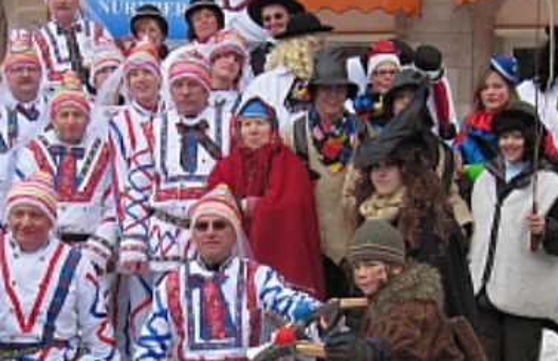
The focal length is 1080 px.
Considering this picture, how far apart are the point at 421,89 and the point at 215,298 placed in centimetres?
154

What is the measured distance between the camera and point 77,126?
5495 millimetres

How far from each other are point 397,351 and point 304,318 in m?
0.38

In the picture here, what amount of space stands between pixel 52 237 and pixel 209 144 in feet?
3.31

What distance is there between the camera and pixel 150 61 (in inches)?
229

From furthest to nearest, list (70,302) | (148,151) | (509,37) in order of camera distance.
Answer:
(509,37), (148,151), (70,302)

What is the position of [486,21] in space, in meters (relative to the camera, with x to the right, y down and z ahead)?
(2.16, -1.66, 11.56)

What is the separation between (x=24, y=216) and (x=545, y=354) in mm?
4487

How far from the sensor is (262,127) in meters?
5.12

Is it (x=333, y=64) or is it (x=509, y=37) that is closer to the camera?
(x=333, y=64)

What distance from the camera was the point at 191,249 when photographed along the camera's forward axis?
5.30 meters

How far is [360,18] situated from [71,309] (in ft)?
26.2

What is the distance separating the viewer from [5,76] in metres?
6.04

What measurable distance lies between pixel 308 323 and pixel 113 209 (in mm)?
1996

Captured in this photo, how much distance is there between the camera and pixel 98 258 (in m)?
5.26

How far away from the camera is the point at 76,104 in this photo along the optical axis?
5.47m

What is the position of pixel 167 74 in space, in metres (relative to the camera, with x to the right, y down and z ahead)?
(-0.56, -0.53, 5.51)

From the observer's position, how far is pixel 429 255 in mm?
4772

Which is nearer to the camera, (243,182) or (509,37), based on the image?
(243,182)

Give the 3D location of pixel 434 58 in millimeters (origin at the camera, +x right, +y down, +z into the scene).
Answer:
(921, -722, 6538)

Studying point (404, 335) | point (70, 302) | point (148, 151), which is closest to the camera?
point (404, 335)

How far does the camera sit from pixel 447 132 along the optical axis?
6483mm

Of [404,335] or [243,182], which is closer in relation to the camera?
[404,335]
